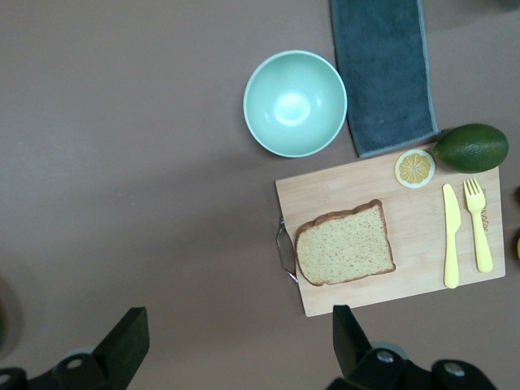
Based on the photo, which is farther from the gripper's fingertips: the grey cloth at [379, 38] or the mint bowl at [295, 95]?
grey cloth
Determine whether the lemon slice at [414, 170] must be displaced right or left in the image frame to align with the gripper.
left
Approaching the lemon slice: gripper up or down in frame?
up
